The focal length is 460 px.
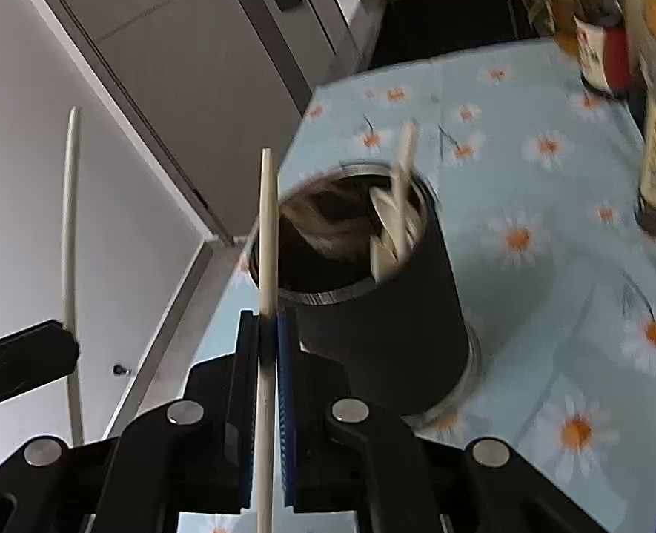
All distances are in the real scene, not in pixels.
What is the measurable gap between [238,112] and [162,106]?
295 mm

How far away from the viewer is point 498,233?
1.314 feet

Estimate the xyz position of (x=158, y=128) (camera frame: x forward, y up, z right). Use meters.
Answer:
(1.560, 0.510, -0.626)

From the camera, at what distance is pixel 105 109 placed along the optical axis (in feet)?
4.874

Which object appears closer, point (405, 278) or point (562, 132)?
point (405, 278)

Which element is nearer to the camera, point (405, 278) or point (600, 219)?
point (405, 278)

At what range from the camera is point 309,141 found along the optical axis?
0.634 metres

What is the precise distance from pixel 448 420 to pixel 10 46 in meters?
1.598

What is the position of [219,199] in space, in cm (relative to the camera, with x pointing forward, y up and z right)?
(181.5, 27.1, -44.2)

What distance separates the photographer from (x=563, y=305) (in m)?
0.327

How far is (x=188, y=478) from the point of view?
0.069 metres

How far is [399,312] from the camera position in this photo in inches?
8.87

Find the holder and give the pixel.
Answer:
(386,327)

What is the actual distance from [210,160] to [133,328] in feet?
2.365

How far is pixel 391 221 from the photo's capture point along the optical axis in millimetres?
253

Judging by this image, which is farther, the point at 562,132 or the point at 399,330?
the point at 562,132

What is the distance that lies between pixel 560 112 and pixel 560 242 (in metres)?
0.199

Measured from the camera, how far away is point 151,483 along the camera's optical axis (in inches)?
2.37
